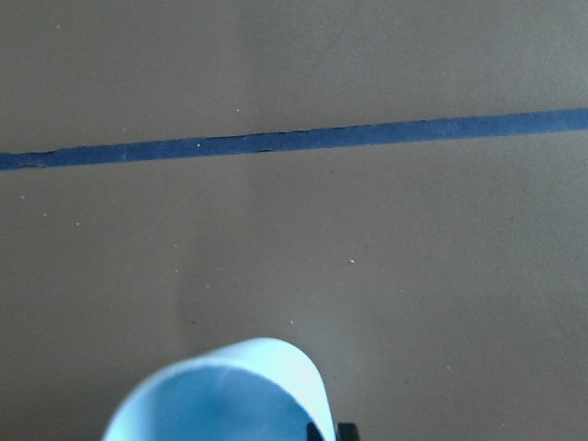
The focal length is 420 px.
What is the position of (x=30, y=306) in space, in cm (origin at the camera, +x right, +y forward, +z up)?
(-14.4, 23.1, -4.8)

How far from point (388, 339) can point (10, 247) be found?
20.9cm

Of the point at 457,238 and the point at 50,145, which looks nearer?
the point at 457,238

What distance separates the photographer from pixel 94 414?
0.732 ft

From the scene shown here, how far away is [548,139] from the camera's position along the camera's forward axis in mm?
199

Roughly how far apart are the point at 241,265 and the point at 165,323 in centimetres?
5.0

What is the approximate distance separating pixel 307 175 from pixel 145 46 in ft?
0.371

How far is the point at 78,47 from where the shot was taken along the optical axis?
0.234 m

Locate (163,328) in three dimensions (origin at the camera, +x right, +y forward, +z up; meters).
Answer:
(-0.068, 0.220, -0.057)

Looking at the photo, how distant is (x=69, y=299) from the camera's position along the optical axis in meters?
0.228

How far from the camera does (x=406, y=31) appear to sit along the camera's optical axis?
0.210 m

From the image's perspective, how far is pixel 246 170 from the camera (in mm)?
218

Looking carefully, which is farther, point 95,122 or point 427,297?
point 95,122

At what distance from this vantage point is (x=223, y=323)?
0.709 feet

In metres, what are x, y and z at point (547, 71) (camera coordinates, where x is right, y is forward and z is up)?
(0.119, 0.201, 0.070)

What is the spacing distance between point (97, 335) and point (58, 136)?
0.363ft

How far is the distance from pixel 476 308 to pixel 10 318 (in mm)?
244

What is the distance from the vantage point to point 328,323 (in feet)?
0.687

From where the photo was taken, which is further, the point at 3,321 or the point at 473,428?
the point at 3,321

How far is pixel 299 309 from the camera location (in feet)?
0.694

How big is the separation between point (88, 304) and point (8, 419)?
7.9 cm
